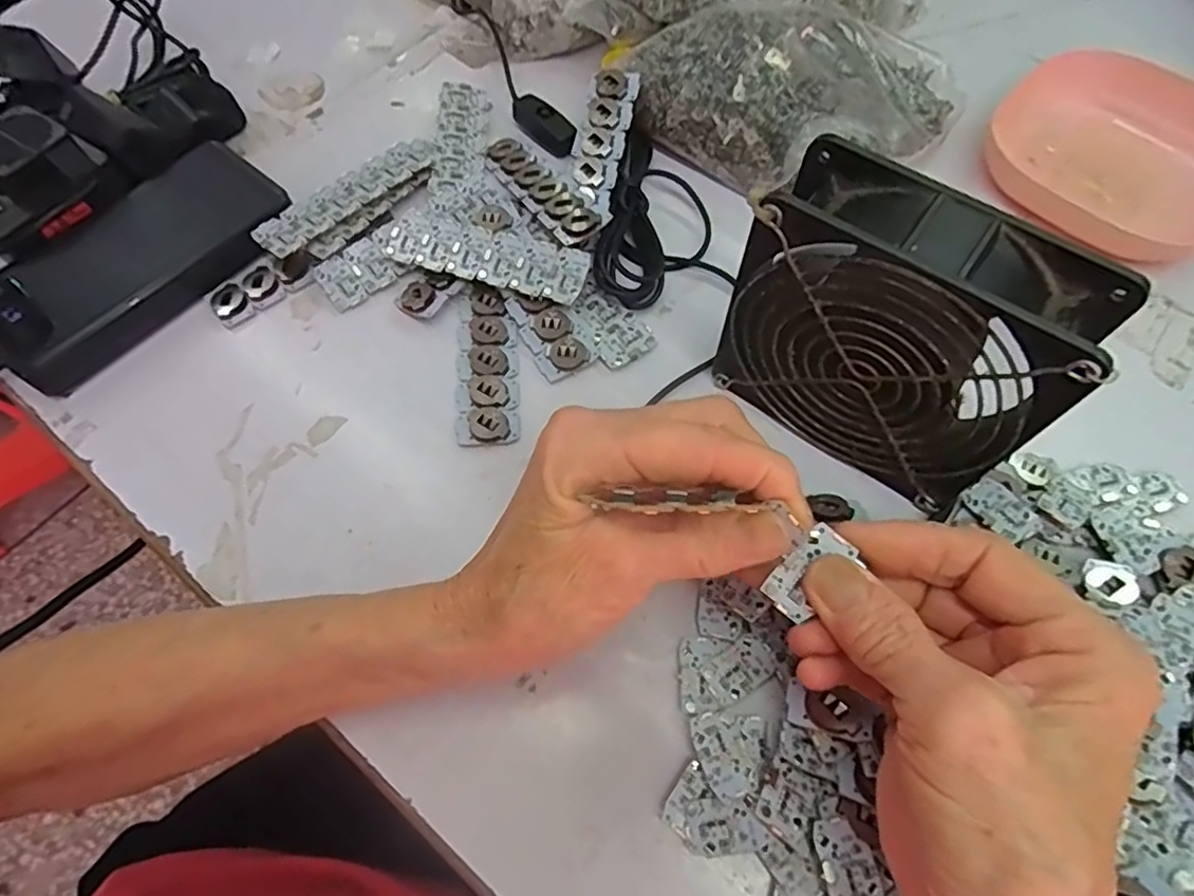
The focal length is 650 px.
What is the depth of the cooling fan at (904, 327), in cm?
25.6
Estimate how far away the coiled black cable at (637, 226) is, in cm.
35.5
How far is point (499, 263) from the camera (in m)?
0.330
